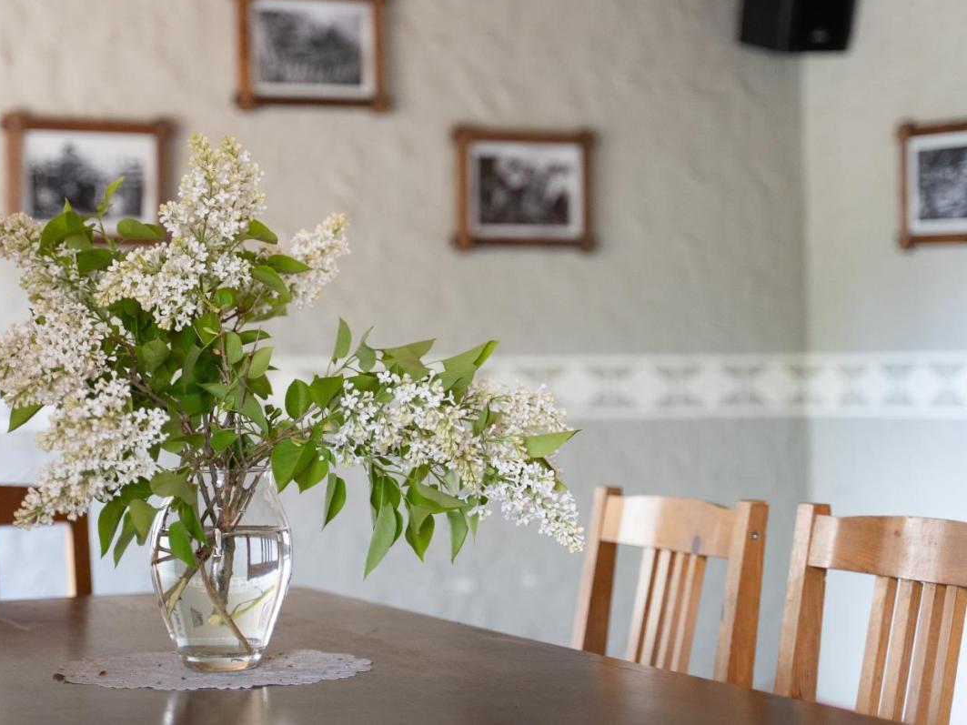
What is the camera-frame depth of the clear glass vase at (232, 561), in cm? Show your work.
Edge pixels: (248, 472), (248, 669)
Physical size parallel to the image plane ≈ 22.0 cm
Size in the image = 669 - 472 = 197 px
Focal length ≈ 1370 px
Distance = focal length · physical size / size in the image = 1370 · 22.0 / 197 = 153.0 cm
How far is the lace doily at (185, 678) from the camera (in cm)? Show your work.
Edge pixels: (56, 672), (370, 668)
Physical size parallel to the image plane ≈ 36.5 cm
Size in the image = √((370 - 56)² + (672 - 668)²) = 314 px
Distance = focal length · physical size / size in the image = 1370 · 36.5 / 314 = 159.3 cm
